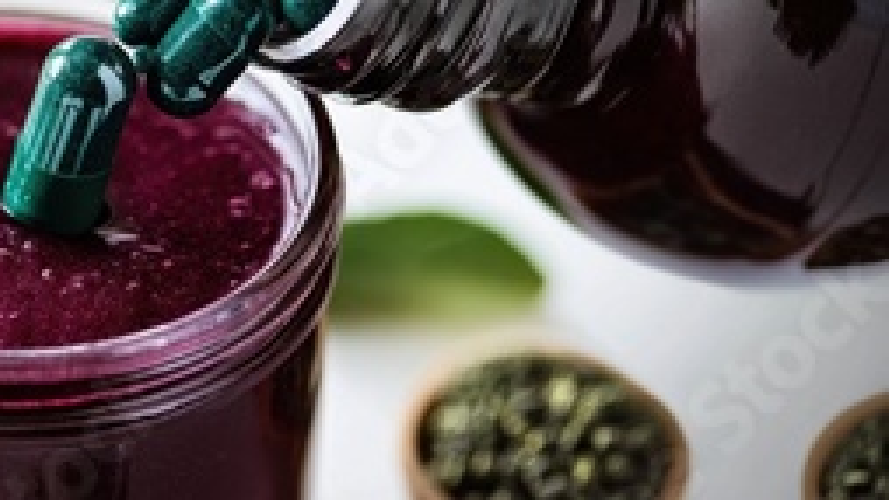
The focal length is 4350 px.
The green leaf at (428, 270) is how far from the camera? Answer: Maybe 45.0 cm.
